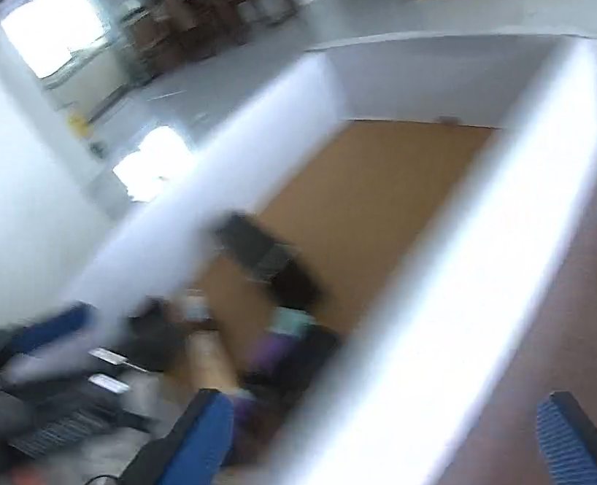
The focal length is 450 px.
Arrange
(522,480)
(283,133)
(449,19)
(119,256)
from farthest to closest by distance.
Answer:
1. (449,19)
2. (283,133)
3. (119,256)
4. (522,480)

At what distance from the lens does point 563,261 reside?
0.325m

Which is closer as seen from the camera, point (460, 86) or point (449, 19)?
point (460, 86)

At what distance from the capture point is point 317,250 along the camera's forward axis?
446 mm

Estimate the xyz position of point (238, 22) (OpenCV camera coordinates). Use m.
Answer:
(-0.650, -2.107, 3.952)

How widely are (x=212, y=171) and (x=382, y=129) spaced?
8.70 inches

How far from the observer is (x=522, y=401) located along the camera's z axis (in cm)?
26.5

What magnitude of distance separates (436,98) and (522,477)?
1.342 feet

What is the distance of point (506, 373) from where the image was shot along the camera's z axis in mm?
286

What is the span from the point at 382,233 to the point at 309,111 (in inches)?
8.51

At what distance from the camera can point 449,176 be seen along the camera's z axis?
43.7 centimetres

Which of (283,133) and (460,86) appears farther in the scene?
(283,133)

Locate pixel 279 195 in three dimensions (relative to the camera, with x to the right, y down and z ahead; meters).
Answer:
(-0.023, -0.057, 0.547)

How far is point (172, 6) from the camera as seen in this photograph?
13.090ft

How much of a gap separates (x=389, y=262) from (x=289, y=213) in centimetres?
15.9

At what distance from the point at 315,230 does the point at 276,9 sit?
4108 mm

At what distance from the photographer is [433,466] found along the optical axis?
260 millimetres

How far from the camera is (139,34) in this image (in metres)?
4.192

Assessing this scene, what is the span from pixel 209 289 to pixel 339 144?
24.9cm

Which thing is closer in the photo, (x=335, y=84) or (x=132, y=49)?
(x=335, y=84)

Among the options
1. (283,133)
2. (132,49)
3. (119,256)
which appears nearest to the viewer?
(119,256)

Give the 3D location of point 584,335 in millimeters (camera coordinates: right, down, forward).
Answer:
(205, 66, 272)

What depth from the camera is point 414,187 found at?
1.473 ft
